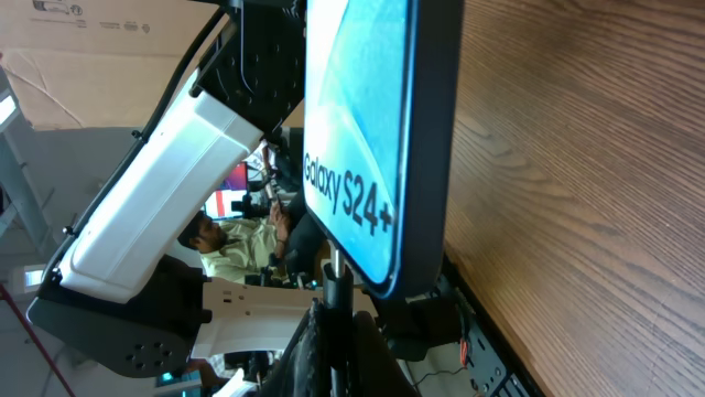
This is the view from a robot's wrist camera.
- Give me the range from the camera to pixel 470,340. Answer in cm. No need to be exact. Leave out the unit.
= 48
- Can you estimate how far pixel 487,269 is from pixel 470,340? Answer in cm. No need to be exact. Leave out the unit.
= 10
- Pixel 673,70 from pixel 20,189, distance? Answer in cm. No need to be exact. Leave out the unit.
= 512
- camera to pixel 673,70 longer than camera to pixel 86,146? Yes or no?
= no
